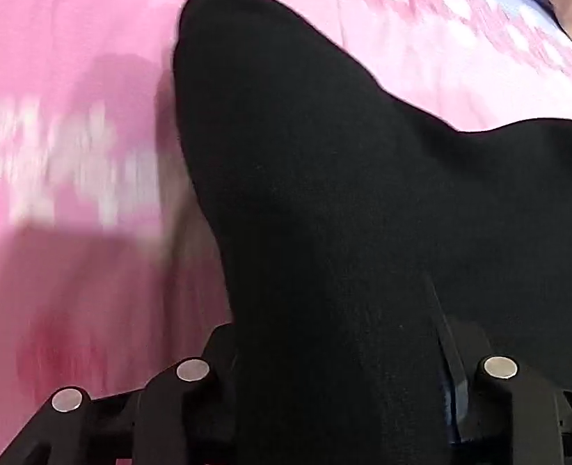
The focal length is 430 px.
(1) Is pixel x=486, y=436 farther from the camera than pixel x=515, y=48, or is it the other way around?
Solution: pixel x=515, y=48
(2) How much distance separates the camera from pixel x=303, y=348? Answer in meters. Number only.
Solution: 0.080
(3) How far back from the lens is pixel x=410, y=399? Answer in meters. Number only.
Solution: 0.071
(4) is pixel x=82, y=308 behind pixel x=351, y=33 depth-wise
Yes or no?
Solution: No.
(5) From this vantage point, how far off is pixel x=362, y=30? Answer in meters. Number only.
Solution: 0.294
